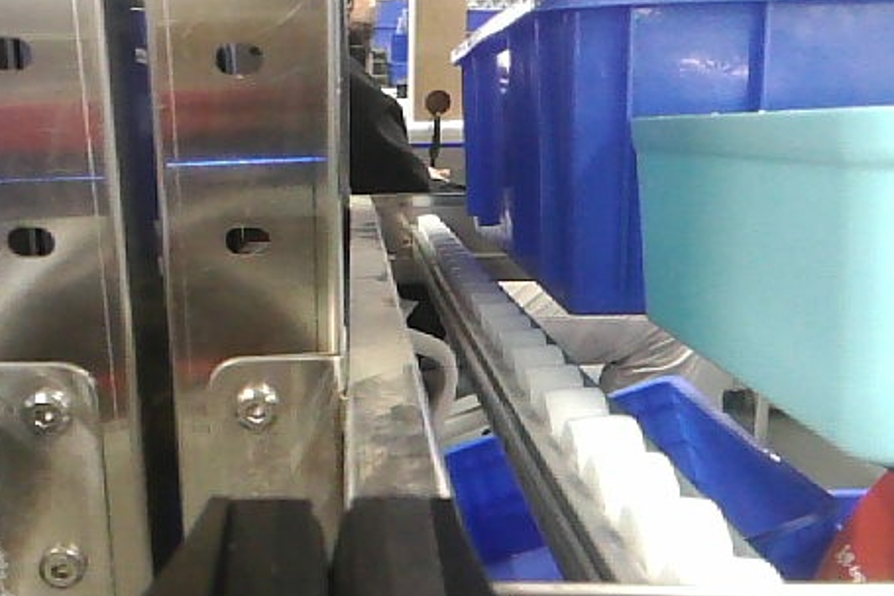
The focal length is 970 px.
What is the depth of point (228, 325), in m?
0.268
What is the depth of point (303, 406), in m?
0.284
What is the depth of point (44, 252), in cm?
24.9
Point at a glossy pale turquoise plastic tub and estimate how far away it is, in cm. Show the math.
Pixel: (802, 229)
Edges: (797, 113), (806, 424)
Size in the image = sqrt((806 - 797)**2 + (424 - 113)**2) = 311 px
Physical size ~ 10.2 cm
Distance = focal length * physical size / size in the image = 970 * 10.2 / 311 = 31.8 cm
